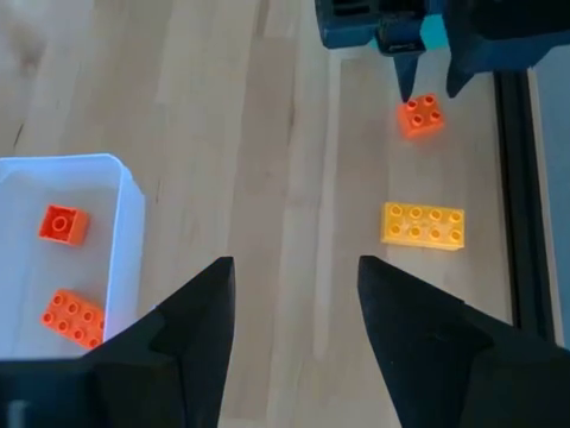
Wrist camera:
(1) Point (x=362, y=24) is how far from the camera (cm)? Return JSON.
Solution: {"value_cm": 24.3}
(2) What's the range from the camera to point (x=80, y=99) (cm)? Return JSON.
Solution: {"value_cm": 40.3}
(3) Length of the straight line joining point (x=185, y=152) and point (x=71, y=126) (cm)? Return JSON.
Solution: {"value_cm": 13.1}
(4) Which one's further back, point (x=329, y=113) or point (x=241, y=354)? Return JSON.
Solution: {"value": "point (x=329, y=113)"}
